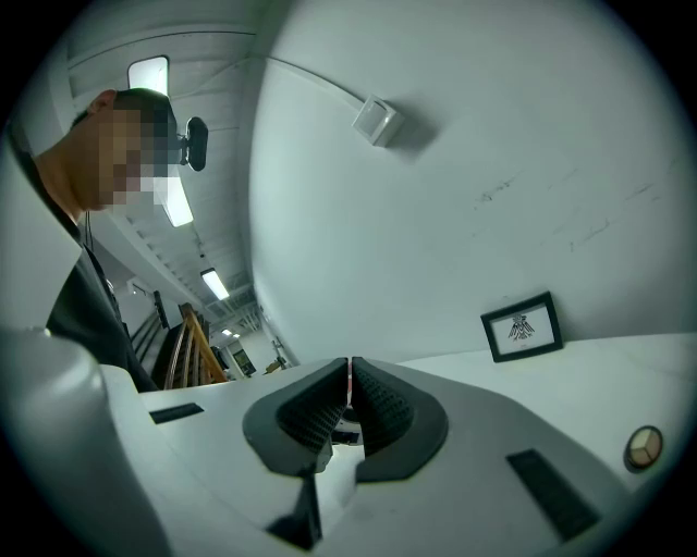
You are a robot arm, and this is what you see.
Between pixel x=222, y=256 and pixel x=410, y=208, which is at greater depth?
Answer:
pixel x=222, y=256
In this picture, how far from the camera is pixel x=298, y=138 (mm)? A rough figure will do.
Answer:
494
Now find how far pixel x=298, y=138 is from pixel x=222, y=256. In mm, please. A rough figure will do.
Answer:
2526
How far does pixel x=255, y=293 lie from the point of view of this shot (mm)? A rough figure will do.
Answer:
3472
Give me the range from the camera to pixel x=403, y=345. In mm, please. A rough figure will do.
Answer:
551
